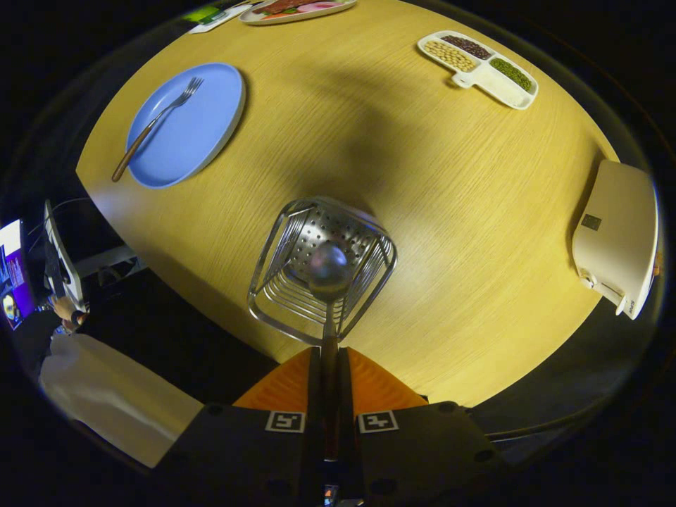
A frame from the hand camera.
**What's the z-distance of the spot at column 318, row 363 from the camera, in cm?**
11.4 centimeters.

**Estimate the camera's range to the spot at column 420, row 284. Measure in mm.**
226 millimeters.

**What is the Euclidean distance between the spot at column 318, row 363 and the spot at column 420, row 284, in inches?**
6.0 inches.

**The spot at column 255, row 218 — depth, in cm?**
23.0 centimeters.

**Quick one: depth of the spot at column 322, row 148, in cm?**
20.3 centimeters.

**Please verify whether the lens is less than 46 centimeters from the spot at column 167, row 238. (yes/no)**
Yes.

